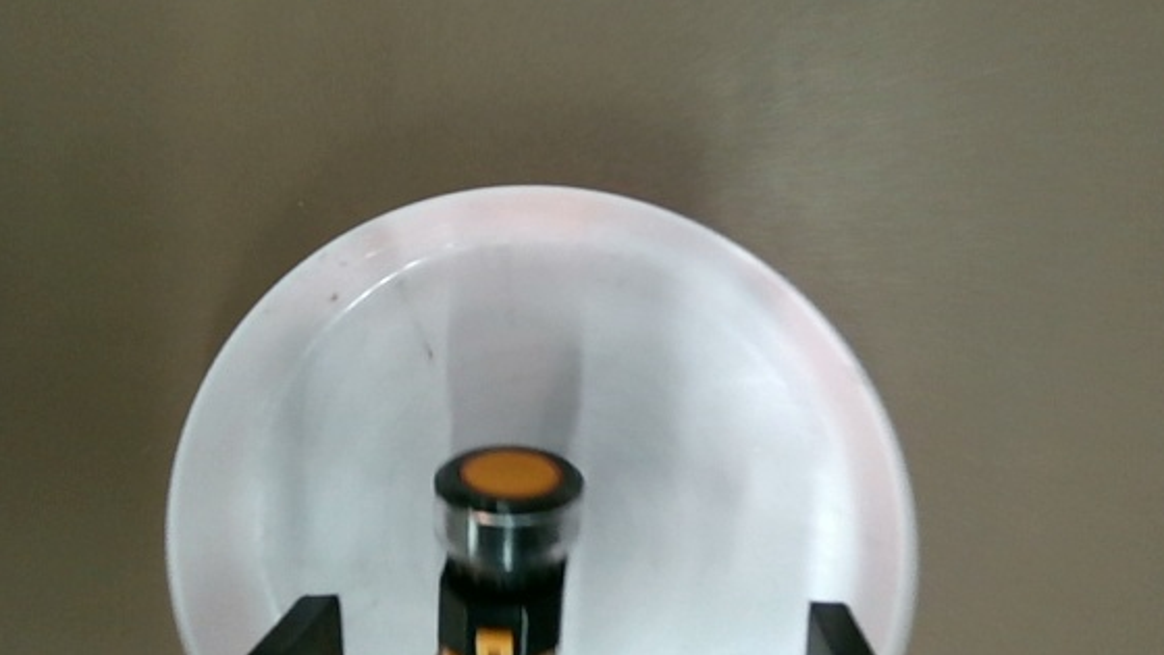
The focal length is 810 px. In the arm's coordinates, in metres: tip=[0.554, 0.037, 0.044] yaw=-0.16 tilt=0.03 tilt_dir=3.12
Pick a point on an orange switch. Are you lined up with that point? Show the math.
Orange switch: at (508, 601)
Where the gripper would land: (597, 535)
Gap right in the picture ≈ -0.017 m
Gap up in the picture ≈ -0.001 m
Picture right, in the arm's axes = (cos(yaw), sin(yaw)) = (cos(-0.16), sin(-0.16)) = (0.987, -0.159)
Picture up, in the arm's axes = (-sin(yaw), cos(yaw)) = (0.159, 0.987)
Move = gap right × picture right + gap up × picture up = -0.017 × (0.987, -0.159) + (-0.001) × (0.159, 0.987) = (-0.017, 0.002) m
New position = tip + move = (0.554, 0.037) + (-0.017, 0.002) = (0.537, 0.039) m
Length of the move = √((-0.017)² + 0.002²) = 0.017 m
Lined up (within 0.02 m)? 0.017 < 0.02, so yes
